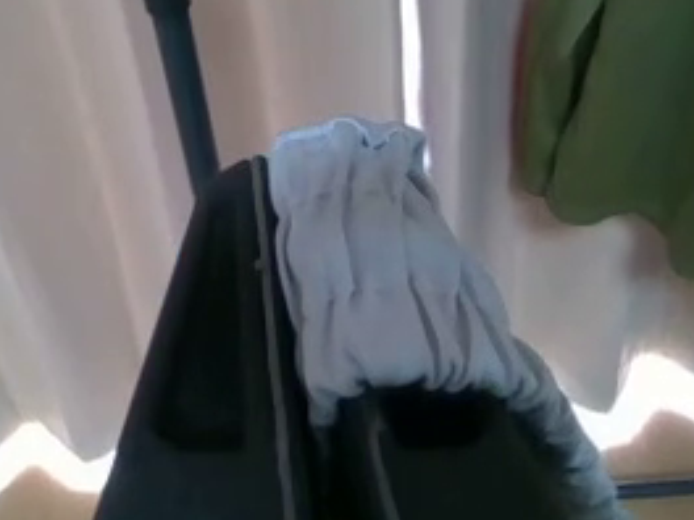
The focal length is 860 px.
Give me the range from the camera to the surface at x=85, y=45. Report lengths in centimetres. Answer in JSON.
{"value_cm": 68.2}

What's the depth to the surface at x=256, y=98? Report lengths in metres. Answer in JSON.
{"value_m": 0.753}

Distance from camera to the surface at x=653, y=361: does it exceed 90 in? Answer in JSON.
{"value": false}

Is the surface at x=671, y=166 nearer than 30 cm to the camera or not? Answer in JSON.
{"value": false}

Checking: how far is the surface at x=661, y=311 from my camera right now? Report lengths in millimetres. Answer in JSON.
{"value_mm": 980}

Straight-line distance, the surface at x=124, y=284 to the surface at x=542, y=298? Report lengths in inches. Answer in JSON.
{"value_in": 17.7}

